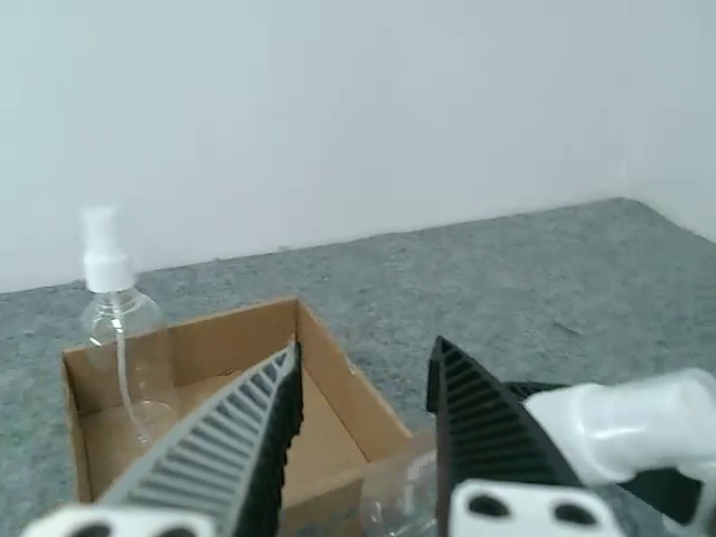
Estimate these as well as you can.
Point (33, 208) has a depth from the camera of 42.2 cm.
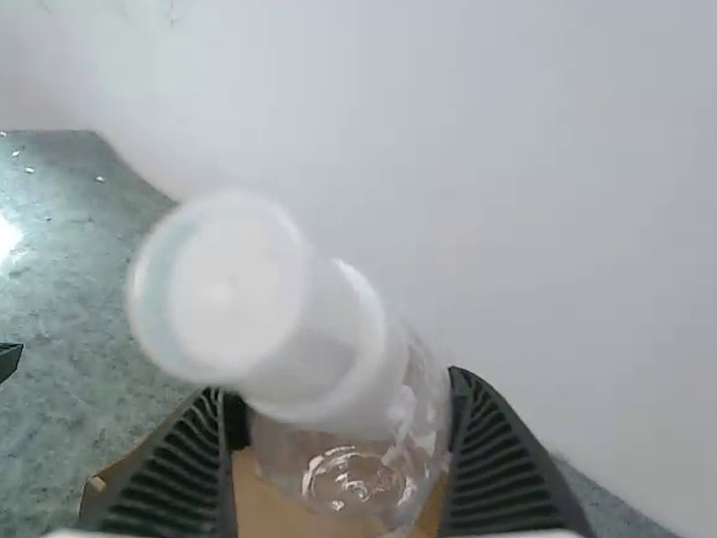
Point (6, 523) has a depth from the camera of 28.6 cm.
